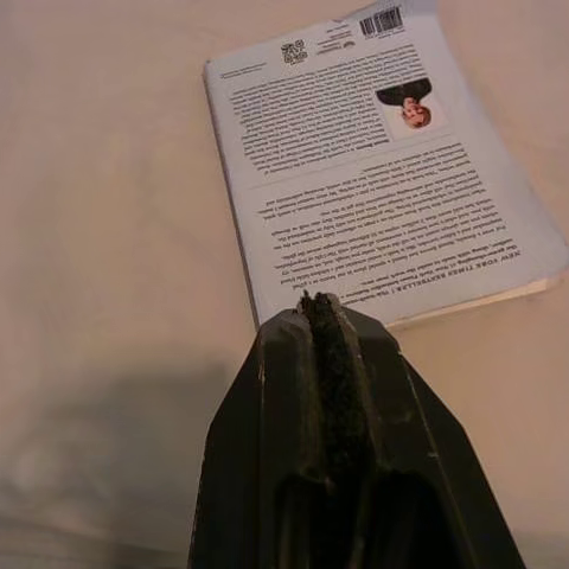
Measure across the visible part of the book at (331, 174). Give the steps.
Physical span ≈ 14.9 cm
Endpoints: (230, 198), (498, 137)
Span in the image = √((498 - 230)² + (198 - 137)²) = 275 px
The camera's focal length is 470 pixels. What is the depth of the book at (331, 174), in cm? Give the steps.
Distance = focal length × physical span / span in the image = 470 × 14.9 / 275 = 25.5 cm
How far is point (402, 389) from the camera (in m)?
0.069
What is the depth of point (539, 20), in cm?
29.1
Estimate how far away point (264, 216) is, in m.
0.253
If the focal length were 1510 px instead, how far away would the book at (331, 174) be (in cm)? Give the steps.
Distance = focal length × physical span / span in the image = 1510 × 14.9 / 275 = 81.8 cm
